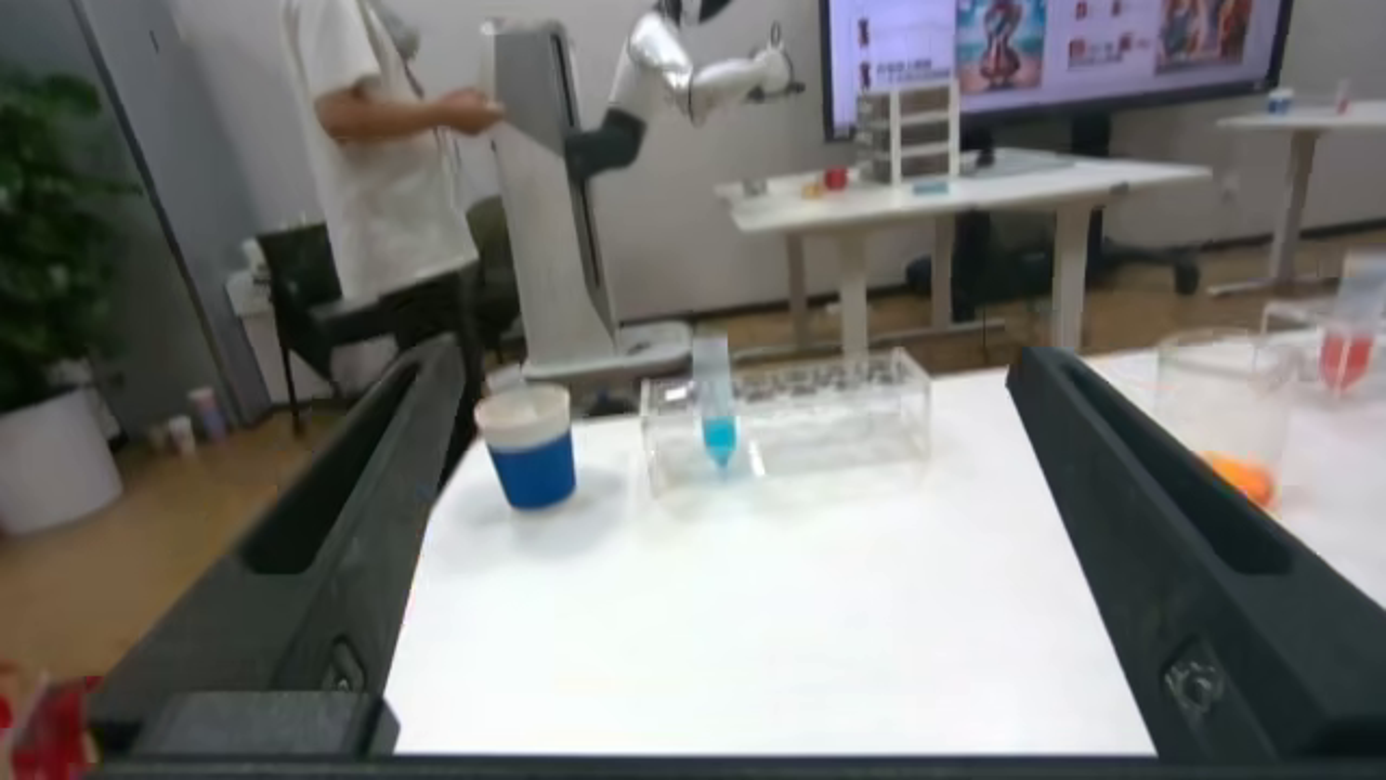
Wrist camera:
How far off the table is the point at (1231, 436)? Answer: 6.4 centimeters
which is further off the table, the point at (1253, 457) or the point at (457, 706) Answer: the point at (1253, 457)
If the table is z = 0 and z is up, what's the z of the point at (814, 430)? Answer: 2.4 centimeters
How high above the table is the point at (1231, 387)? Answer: 9.8 centimeters
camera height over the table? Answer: 29.7 centimeters
